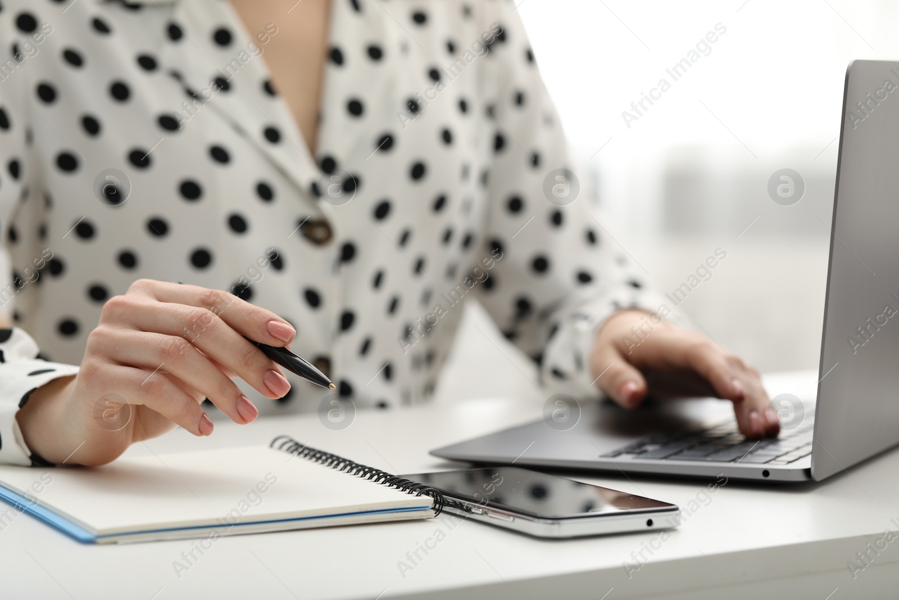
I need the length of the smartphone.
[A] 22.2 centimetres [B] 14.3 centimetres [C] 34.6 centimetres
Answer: [B] 14.3 centimetres
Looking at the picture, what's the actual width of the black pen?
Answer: 1.0 centimetres
